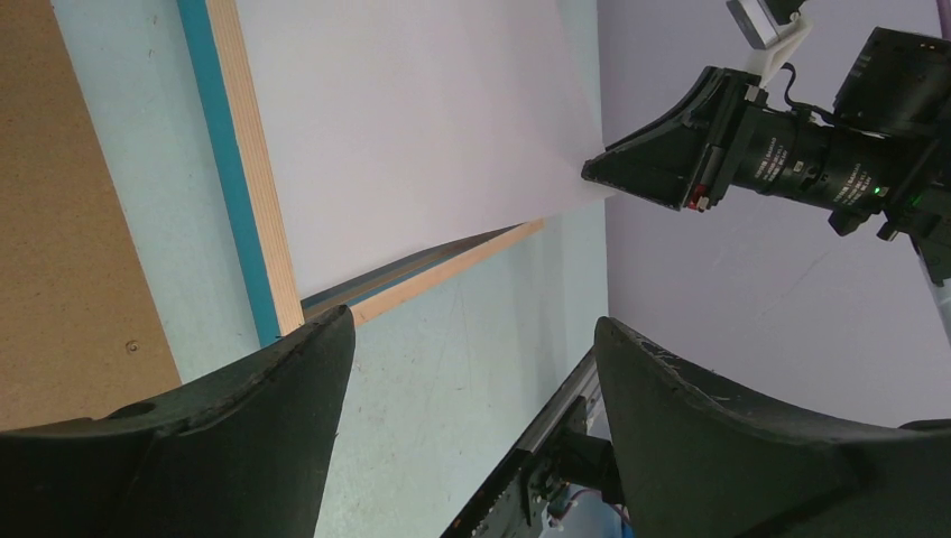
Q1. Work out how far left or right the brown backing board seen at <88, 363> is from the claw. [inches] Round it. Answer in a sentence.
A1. Lining my fingers up with the brown backing board seen at <88, 363> takes a sideways move of 6 inches to the left.

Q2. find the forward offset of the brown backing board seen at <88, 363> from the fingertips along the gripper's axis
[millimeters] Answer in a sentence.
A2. Depth-wise, along the approach, the brown backing board seen at <88, 363> lies in front of the fingers by 9 millimeters.

